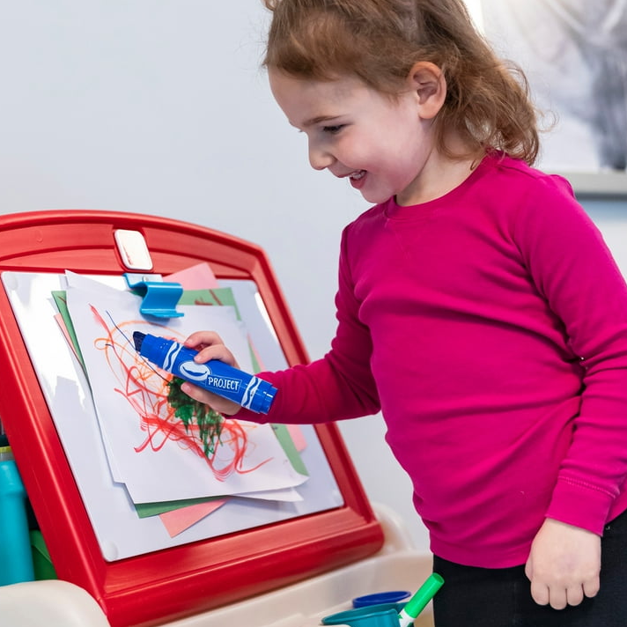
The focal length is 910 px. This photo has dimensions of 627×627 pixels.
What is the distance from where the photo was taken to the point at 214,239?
92cm

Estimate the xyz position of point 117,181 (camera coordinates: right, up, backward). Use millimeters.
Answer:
(-222, 149, -1027)

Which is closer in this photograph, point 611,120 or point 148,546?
point 148,546

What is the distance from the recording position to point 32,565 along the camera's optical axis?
650 mm

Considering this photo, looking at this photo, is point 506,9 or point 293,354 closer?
point 293,354

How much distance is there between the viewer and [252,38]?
1.17 metres

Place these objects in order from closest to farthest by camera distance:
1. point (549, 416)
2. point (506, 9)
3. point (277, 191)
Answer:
point (549, 416) → point (277, 191) → point (506, 9)

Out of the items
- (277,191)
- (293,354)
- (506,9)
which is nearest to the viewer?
(293,354)

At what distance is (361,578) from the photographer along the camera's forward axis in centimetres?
84

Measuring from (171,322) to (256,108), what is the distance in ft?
1.53

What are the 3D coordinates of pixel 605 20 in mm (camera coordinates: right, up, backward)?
(506, 508, -1572)

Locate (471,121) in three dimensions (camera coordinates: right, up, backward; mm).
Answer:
(122, 149, -699)

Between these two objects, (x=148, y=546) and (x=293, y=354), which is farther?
(x=293, y=354)

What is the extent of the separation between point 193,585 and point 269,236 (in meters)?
0.58

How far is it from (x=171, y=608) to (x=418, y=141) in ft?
1.29

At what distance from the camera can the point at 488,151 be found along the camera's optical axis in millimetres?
695

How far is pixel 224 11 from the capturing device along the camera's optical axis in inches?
45.6

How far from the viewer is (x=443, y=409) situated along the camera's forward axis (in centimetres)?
66

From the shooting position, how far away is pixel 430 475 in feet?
2.21

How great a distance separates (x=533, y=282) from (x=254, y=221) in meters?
0.57

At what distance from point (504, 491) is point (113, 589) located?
28 cm

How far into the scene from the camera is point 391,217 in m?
0.71

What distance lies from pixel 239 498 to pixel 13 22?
56 cm
